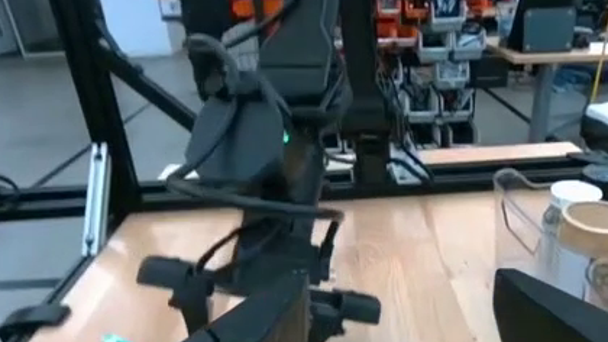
The camera sees the point at (511, 31) at a depth of 2079 mm.
The depth of the point at (268, 155) is 294 mm.
The camera is separated from the point at (355, 334) by 422 mm.
